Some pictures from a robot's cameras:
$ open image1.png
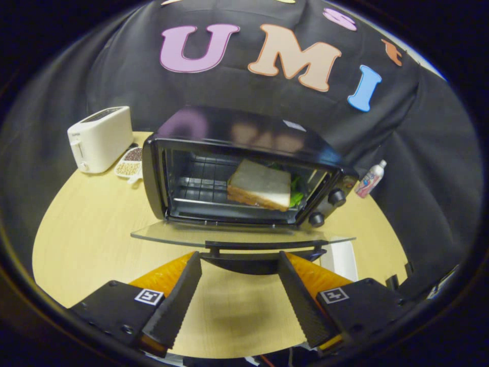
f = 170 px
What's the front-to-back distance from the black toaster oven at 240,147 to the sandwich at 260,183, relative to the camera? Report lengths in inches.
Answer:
3.7
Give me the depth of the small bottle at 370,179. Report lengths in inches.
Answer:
19.9
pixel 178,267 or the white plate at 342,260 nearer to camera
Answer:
pixel 178,267
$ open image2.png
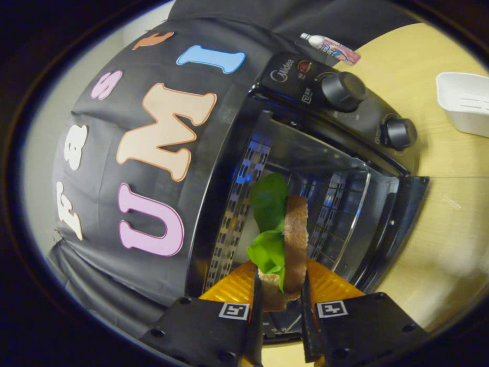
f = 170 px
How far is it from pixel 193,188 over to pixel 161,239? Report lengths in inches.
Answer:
10.6
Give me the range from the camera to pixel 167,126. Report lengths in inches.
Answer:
21.3
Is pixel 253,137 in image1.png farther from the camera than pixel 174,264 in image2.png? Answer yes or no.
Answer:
no
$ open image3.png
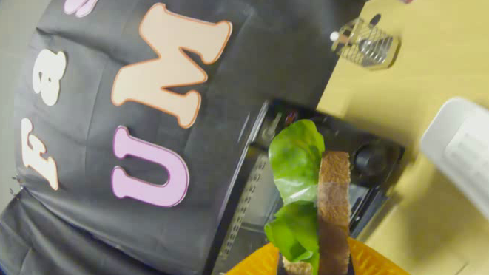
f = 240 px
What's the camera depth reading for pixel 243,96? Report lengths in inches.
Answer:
27.3
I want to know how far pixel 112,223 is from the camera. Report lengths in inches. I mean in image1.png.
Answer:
9.8
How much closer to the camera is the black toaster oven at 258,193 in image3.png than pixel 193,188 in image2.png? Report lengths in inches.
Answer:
13.4
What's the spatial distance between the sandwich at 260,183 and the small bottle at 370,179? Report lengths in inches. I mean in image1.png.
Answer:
19.7
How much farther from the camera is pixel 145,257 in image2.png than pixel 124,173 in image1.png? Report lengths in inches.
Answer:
9.5
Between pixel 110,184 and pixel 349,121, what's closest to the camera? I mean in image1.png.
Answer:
pixel 110,184
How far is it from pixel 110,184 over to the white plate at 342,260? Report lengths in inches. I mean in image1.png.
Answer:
22.3
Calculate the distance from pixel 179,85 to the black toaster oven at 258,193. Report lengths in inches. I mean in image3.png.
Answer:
21.6
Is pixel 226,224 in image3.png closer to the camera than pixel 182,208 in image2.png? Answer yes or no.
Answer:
yes
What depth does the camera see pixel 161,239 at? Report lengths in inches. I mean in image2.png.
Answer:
23.2
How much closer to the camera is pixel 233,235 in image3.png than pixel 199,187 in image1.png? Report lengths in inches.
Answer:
2.9
